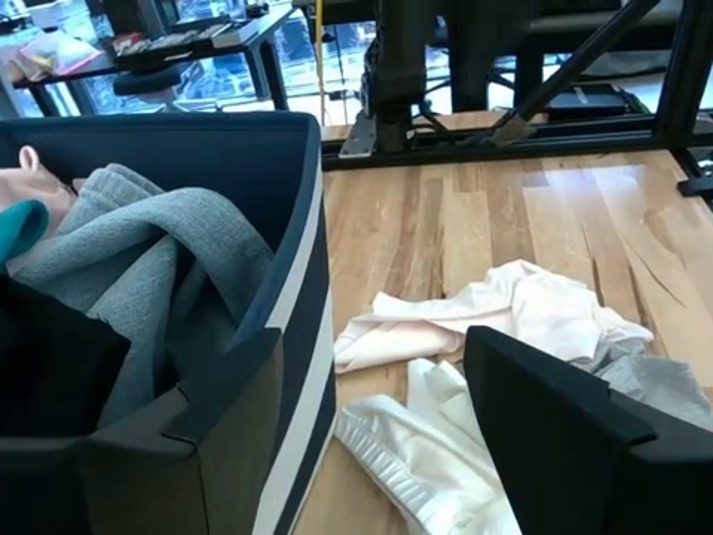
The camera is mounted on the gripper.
> Guess how far pixel column 33, row 60 is from the lens.
(A) 3.985 meters
(B) 2.166 meters
(B) 2.166 meters
> Measure the straight-line distance from pixel column 667, row 387 to pixel column 608, row 431.
(A) 0.098 meters
(B) 0.189 meters
(C) 0.366 meters
(D) 0.708 meters
(C) 0.366 meters
> If you stretched a string from pixel column 33, row 60 straight to pixel column 599, row 231, how long would it be?
(A) 2.566 meters
(B) 0.733 meters
(C) 1.372 meters
(D) 4.800 meters
(A) 2.566 meters
> How far away does pixel column 599, row 231 sit from the point where this was shot?
(A) 1.173 meters
(B) 0.386 meters
(C) 0.673 meters
(D) 2.045 meters
(C) 0.673 meters
> How far apart are pixel column 199, row 308 and pixel column 559, row 424 in real space, point to point?
(A) 0.193 meters
(B) 0.123 meters
(C) 0.303 meters
(D) 0.476 meters
(A) 0.193 meters
> Would pixel column 667, row 387 be more than 0.17 meters from the camera in this shot?
(A) Yes
(B) No
(A) Yes
> Quick one: pixel column 559, row 424 or pixel column 199, row 308, which is farther out from the camera?
(A) pixel column 559, row 424
(B) pixel column 199, row 308
(B) pixel column 199, row 308
> Is pixel column 618, row 97 nearer the camera than pixel column 608, row 431, or is it the reverse?
(A) pixel column 618, row 97
(B) pixel column 608, row 431
(B) pixel column 608, row 431
